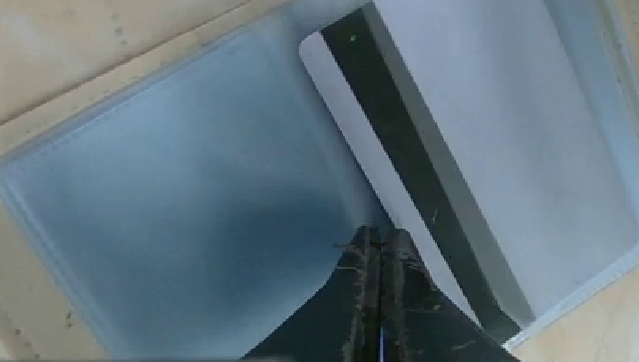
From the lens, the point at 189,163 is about 14 cm away.
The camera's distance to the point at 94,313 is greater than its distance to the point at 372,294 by 3 cm.
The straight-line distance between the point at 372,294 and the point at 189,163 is 5 cm.
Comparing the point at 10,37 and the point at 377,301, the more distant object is the point at 10,37.
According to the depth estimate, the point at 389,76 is 15 cm from the camera.
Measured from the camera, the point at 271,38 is 14 cm away.
